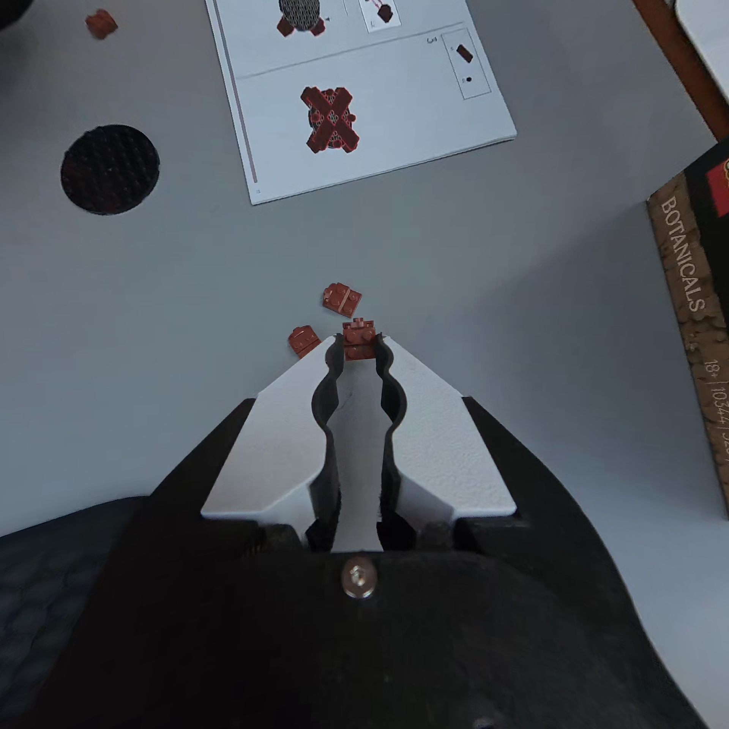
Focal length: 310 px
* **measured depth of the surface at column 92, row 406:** 18.3 centimetres
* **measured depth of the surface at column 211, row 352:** 18.6 centimetres
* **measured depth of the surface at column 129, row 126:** 20.8 centimetres
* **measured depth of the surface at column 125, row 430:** 18.0 centimetres
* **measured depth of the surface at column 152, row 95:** 21.1 centimetres
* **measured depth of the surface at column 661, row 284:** 18.3 centimetres
